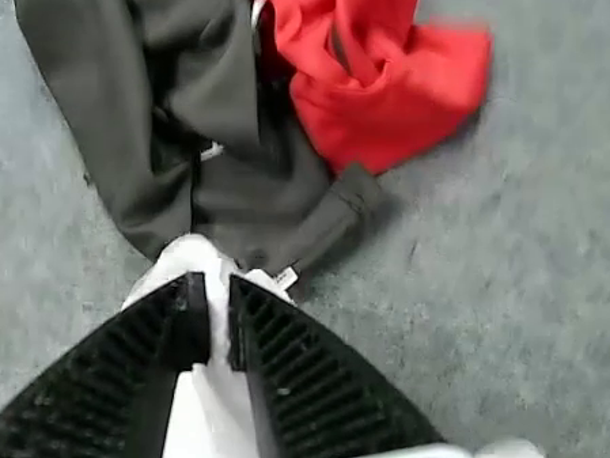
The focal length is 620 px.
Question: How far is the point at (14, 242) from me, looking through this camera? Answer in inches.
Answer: 12.2 in.

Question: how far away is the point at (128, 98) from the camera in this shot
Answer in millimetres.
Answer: 305 mm.

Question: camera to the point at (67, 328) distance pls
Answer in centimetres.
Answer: 29.5 cm.

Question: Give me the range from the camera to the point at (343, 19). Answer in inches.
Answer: 11.3 in.

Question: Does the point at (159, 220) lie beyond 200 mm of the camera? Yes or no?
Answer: Yes.

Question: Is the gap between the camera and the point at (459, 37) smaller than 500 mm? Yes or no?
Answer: Yes.

